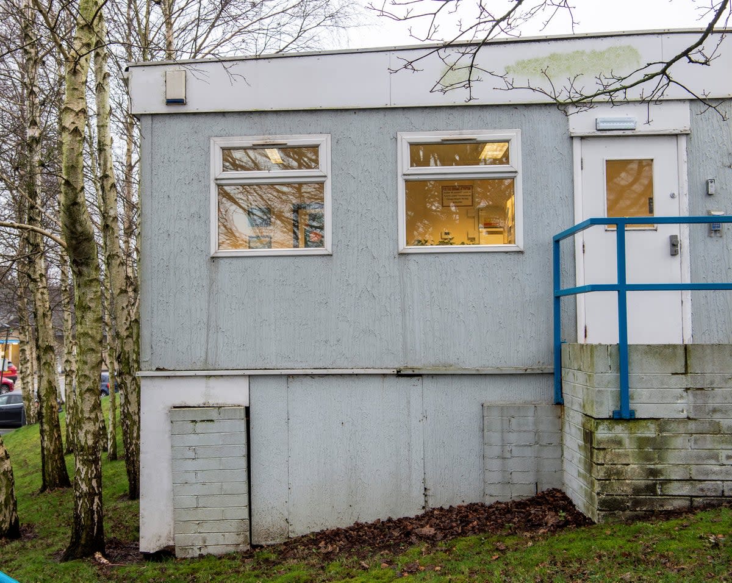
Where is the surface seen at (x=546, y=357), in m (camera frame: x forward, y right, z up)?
(6.13, 1.73, -0.63)

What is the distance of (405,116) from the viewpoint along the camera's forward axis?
6336 millimetres

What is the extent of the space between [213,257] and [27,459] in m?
12.6

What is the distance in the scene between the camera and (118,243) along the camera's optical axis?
951 centimetres

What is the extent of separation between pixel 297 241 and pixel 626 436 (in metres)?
3.46

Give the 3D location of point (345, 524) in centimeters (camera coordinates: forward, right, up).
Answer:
(616, -20, -225)

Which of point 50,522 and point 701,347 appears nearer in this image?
point 701,347

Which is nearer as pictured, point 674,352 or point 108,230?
point 674,352

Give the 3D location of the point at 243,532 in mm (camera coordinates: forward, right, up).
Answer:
(6098, -1166, -2301)

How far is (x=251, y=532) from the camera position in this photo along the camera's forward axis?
243 inches

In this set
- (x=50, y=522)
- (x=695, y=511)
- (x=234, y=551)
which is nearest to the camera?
(x=695, y=511)

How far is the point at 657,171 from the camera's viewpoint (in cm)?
620

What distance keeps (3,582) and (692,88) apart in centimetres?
661

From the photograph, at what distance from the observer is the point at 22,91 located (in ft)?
42.4

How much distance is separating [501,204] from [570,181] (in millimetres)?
688

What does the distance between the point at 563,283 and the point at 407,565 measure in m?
2.99

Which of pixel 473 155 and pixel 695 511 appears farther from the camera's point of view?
pixel 473 155

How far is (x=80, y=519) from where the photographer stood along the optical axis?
650cm

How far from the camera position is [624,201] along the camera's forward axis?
6223mm

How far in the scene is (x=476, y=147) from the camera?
20.7 feet

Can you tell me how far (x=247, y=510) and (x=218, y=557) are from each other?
1.63 feet

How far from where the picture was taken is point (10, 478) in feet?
27.2

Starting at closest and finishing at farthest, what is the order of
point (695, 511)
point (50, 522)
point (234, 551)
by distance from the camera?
point (695, 511) → point (234, 551) → point (50, 522)
